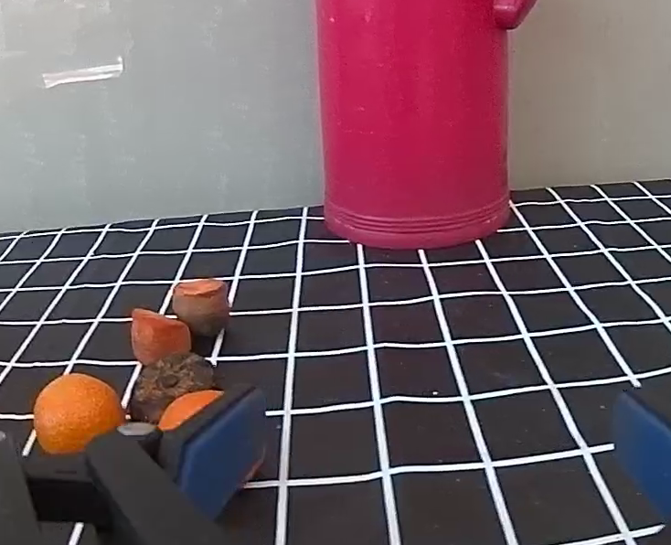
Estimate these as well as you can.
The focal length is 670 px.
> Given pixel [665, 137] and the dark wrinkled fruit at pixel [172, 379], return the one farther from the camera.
The farther one is pixel [665, 137].
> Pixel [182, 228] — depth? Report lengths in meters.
Close to 0.495 meters.
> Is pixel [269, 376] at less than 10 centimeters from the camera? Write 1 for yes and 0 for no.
0
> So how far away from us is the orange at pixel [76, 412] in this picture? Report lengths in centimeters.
Approximately 24.4 centimeters.
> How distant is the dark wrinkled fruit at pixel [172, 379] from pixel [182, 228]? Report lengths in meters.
That's roughly 0.240 meters.
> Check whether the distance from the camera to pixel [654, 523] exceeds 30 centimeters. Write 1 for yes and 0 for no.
0
